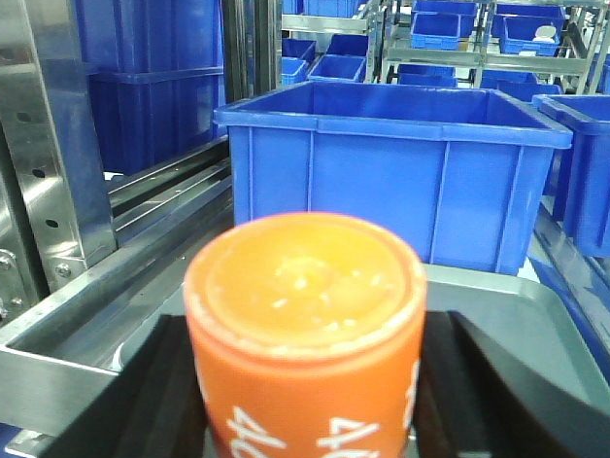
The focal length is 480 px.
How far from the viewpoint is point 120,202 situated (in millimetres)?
675

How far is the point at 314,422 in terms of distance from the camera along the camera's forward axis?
0.082 metres

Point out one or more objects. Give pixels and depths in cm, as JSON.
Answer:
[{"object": "large blue bin", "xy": [390, 161], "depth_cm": 49.2}, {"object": "orange capacitor", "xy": [305, 318], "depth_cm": 8.3}, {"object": "perforated post", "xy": [41, 142], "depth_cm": 40.7}]

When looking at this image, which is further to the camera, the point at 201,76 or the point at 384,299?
the point at 201,76

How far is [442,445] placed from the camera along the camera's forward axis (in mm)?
94

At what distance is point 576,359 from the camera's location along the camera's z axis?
399 millimetres

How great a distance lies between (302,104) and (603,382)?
0.617 meters

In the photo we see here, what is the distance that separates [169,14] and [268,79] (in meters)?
0.215

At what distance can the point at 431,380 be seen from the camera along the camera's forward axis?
103 millimetres

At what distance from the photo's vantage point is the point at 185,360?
0.339 ft

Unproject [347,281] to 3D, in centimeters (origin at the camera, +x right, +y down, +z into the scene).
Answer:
(0.8, 1.0, 9.1)

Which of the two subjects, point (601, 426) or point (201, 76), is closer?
point (601, 426)

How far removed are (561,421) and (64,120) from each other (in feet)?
1.406

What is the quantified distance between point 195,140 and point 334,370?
0.995 m

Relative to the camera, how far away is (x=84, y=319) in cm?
44.1

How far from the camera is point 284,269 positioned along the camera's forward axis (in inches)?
3.69

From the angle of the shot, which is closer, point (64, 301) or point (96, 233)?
point (64, 301)

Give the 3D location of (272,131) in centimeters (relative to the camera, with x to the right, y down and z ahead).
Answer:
(-3.4, -10.3, 50.4)
